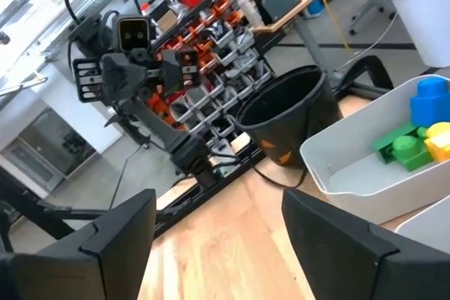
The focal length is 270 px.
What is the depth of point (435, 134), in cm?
30.8
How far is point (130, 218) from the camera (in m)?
0.077
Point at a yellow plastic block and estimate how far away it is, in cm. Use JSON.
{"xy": [442, 144], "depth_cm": 29.1}
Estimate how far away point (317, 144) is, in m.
0.423
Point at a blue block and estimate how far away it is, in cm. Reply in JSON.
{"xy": [435, 107], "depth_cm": 33.0}
